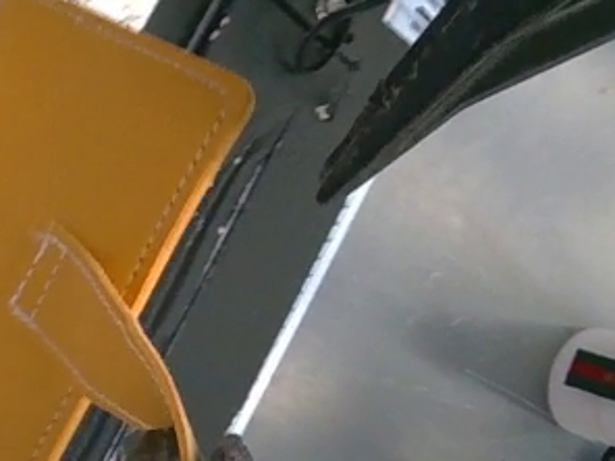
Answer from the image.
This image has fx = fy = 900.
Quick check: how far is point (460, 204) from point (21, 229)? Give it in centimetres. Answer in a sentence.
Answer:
I get 42.6 cm.
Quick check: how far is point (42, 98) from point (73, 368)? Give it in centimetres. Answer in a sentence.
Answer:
I get 6.0 cm.
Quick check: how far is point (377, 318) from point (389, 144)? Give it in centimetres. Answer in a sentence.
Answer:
I get 40.3 cm.
